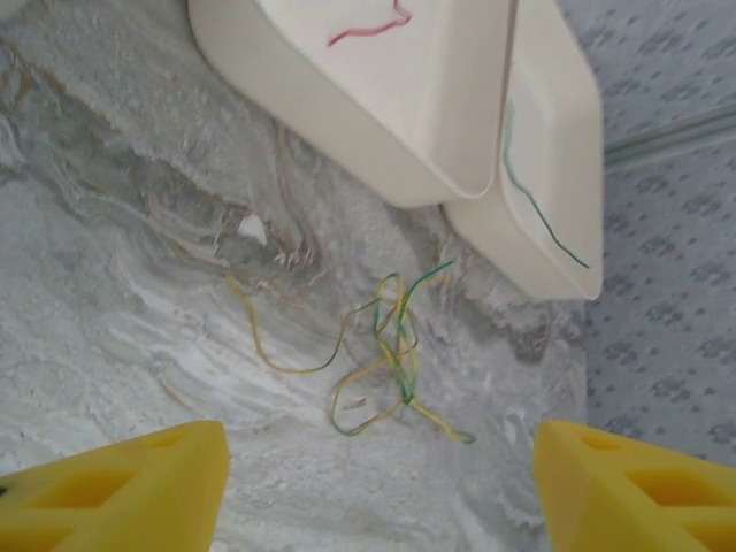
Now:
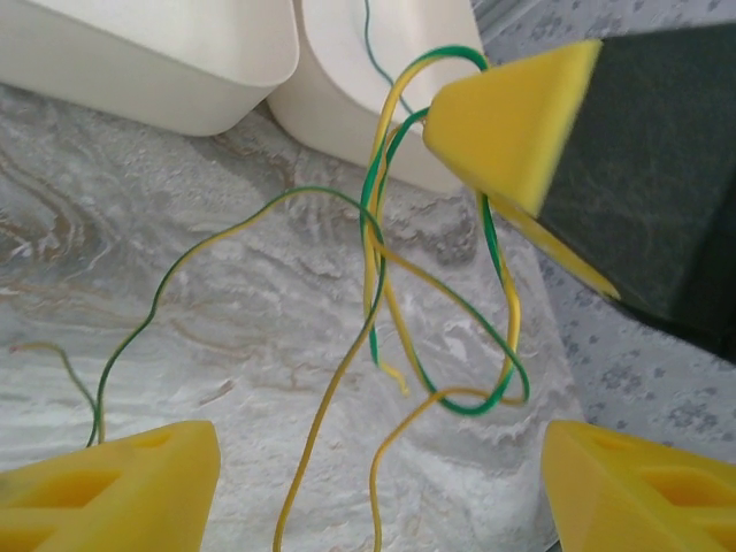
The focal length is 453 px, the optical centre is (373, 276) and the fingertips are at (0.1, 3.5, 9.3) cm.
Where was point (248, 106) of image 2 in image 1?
[442, 199]
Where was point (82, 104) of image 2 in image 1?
[335, 161]
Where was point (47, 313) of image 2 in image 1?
[281, 308]
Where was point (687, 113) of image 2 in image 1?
out of view
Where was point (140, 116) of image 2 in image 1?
[370, 184]
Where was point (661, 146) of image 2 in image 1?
out of view
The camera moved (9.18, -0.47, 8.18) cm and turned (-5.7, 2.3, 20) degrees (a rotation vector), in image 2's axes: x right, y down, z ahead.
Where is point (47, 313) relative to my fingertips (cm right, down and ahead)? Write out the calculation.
Same point in image 1: (281, 308)
Lens distortion: small
With the camera's turn undone = (281, 308) rotated by (5.7, -2.3, -20) degrees = (272, 297)
Shift in x = 272 - 47 = 225 px
Pixels from centre = 272 - 373 = -101 px
Depth = (focal length * move right - pixels from centre * move ahead) / shift = (453 * 9.18 - (-101) * 8.18) / 225 = (4158.54 - (-826.18)) / 225 = 4984.72 / 225 = 22.2 cm
Right of the camera: about -16.2 cm
Down from the camera: about 1.8 cm
From the fingertips = (right, down, depth) - fingertips = (-16.2, 1.8, 22.2) - (0.1, 3.5, 9.3) = (-16.3, -1.7, 12.9) cm
Would the fingertips close on that exact spot? no
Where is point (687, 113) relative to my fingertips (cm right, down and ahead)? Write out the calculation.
Same point in image 1: out of view, so can't triangulate
Depth by eye: about 8.2 cm
Right of the camera = (x - centre x) * depth / focal length = (687 - 373) * 8.2 / 453 = 5.7 cm
Down from the camera = (y - centre y) * depth / focal length = (113 - 276) * 8.2 / 453 = -3.0 cm
From the fingertips = (right, down, depth) - fingertips = (5.7, -3.0, 8.2) - (0.1, 3.5, 9.3) = (5.6, -6.5, -1.1) cm
Would the fingertips close on that exact spot? no
